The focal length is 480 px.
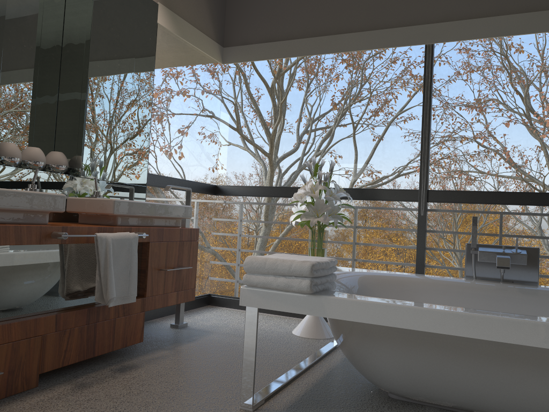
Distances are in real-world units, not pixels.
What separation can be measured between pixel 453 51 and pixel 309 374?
4.54m

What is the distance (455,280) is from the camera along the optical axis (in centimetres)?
276

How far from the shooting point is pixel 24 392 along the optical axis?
2017 millimetres

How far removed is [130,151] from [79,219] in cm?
70

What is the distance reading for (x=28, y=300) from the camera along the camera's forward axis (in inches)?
82.0

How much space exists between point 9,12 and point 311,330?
2.67 m

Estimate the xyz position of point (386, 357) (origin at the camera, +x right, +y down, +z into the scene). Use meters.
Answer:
(0.47, 0.66, 2.01)

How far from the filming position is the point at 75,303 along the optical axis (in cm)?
232

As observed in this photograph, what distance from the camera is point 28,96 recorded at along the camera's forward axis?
9.05ft

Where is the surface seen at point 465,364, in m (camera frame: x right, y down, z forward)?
(0.75, 0.64, 1.86)

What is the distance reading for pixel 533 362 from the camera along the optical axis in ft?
5.74

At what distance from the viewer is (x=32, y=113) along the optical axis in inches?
110

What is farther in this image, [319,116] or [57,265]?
[319,116]

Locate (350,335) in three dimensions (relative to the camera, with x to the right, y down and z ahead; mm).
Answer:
(336, 590, 2090)

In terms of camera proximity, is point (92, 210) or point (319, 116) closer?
point (92, 210)

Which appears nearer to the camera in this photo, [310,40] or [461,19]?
[461,19]

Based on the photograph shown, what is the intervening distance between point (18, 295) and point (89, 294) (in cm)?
41

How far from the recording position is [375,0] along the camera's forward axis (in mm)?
3783

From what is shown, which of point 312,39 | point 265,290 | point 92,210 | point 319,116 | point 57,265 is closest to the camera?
point 265,290

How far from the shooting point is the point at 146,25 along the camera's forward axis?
334 centimetres

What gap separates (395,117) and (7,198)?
1394 cm

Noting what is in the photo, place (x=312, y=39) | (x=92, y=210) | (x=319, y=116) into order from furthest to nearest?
(x=319, y=116)
(x=312, y=39)
(x=92, y=210)

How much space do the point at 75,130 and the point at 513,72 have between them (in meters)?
15.3
